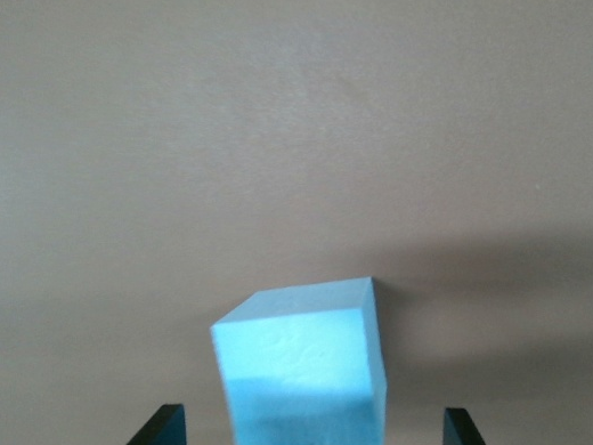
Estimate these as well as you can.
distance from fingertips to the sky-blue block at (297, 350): 0.026 m.
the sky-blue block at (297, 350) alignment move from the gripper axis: Left by 0.008 m, up by 0.023 m.
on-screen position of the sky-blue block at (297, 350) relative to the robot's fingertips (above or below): Above.
